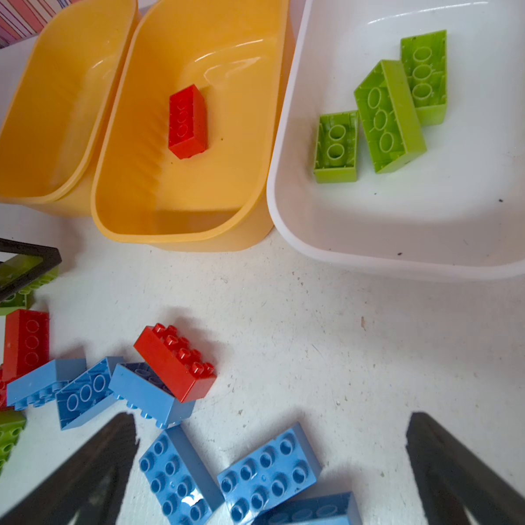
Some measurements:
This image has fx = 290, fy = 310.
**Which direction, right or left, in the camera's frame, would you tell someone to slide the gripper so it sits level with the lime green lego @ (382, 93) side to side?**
right

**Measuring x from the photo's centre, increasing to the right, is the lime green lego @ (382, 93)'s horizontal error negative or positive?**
positive

